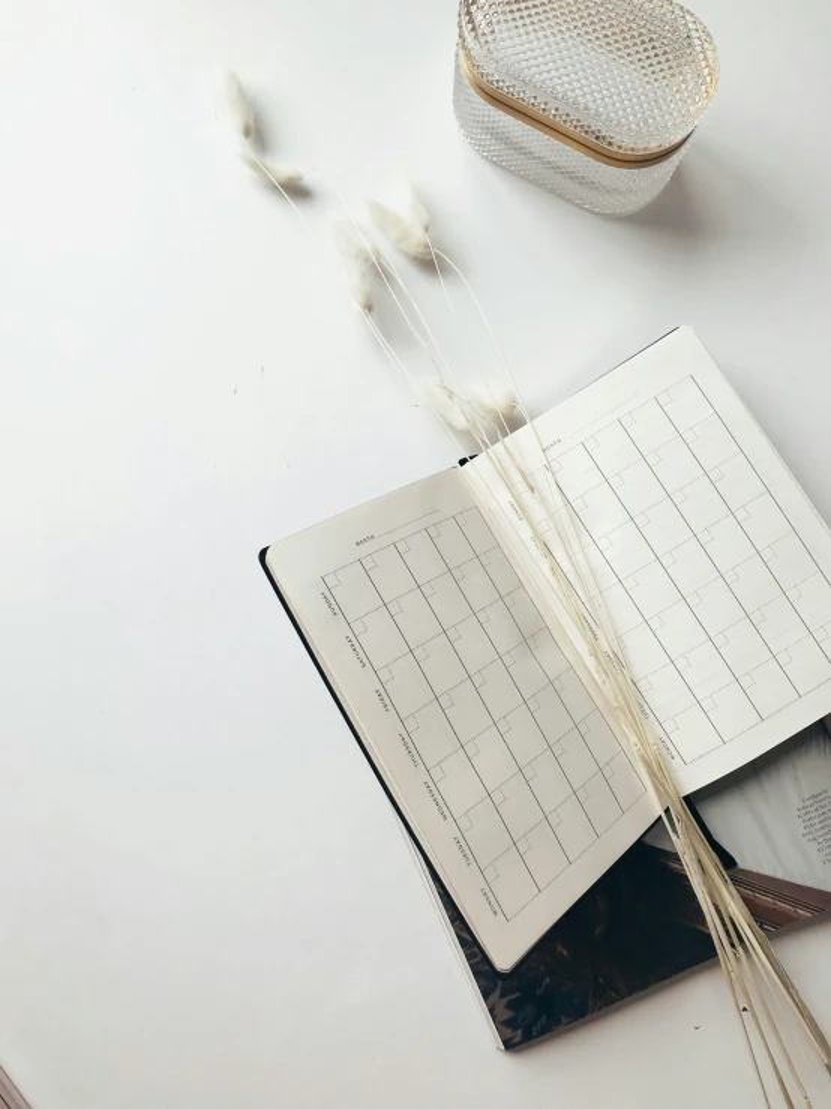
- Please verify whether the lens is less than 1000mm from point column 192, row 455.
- yes
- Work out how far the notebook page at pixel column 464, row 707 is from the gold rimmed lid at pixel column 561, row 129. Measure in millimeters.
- roughly 276mm
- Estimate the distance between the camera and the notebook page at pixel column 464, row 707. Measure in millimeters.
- roughly 539mm
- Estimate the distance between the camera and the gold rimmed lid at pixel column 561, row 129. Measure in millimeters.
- roughly 575mm
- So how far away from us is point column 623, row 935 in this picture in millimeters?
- roughly 577mm
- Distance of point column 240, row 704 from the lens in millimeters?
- roughly 597mm
